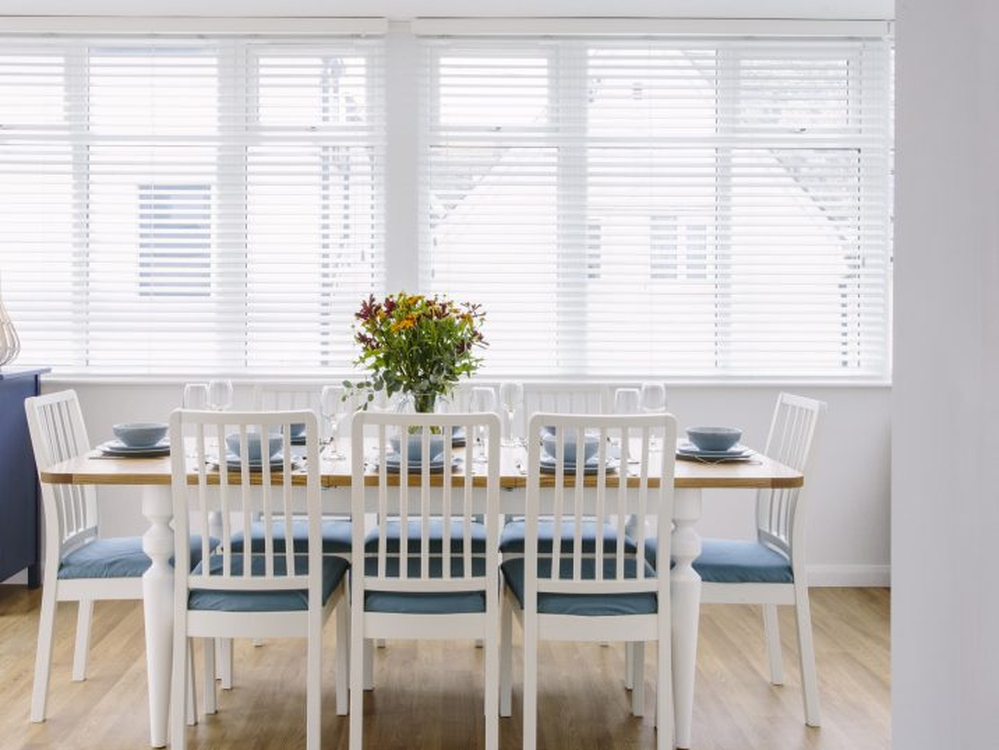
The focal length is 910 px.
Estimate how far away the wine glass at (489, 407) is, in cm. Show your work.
Endpoints: (482, 386), (491, 460)
True size ≈ 25.9 cm
Size in the image = √((491 - 482)² + (460 - 386)²) = 75 px
Distance from the camera = focal length · true size / size in the image = 910 · 25.9 / 75 = 314.3 cm
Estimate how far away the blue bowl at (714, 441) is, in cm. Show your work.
Endpoints: (687, 436), (741, 436)
True size ≈ 17.3 cm
Size in the image = 741 - 687 = 54 px
Distance from the camera = focal length · true size / size in the image = 910 · 17.3 / 54 = 291.5 cm
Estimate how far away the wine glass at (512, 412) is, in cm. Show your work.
Endpoints: (511, 382), (515, 442)
True size ≈ 20.5 cm
Size in the image = √((515 - 511)² + (442 - 382)²) = 60 px
Distance from the camera = focal length · true size / size in the image = 910 · 20.5 / 60 = 310.9 cm
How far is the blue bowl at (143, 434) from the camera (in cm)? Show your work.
Endpoints: (113, 433), (167, 433)
True size ≈ 17.5 cm
Size in the image = 167 - 113 = 54 px
Distance from the camera = focal length · true size / size in the image = 910 · 17.5 / 54 = 294.9 cm
